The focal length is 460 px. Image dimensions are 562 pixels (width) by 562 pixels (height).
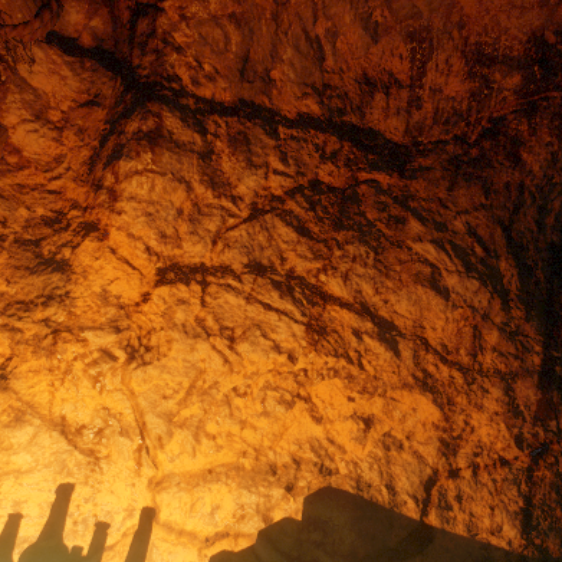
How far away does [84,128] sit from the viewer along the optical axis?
111 inches

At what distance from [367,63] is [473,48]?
0.63 meters

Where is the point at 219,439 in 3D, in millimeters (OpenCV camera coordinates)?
(-366, 967, 2756)

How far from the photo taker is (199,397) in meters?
2.77

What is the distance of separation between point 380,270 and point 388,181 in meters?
0.58

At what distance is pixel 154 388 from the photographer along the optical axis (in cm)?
275

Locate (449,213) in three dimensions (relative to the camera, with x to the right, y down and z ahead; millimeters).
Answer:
(1037, -404, 2779)

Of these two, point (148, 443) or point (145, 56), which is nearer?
point (145, 56)

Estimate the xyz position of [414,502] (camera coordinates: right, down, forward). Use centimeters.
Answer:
(80, 132, 257)

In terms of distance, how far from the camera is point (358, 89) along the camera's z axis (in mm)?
2982

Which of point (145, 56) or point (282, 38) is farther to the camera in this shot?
point (282, 38)

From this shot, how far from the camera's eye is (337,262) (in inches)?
110

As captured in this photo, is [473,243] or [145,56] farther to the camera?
[473,243]

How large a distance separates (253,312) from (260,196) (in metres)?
0.71

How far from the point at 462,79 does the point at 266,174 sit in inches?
52.6

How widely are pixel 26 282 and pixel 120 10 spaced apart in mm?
1557

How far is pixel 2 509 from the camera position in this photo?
257cm

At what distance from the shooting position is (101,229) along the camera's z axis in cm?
259

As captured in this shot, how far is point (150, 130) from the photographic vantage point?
253 cm

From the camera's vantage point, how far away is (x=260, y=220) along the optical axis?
9.37 ft

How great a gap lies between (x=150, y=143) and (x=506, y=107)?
2046mm
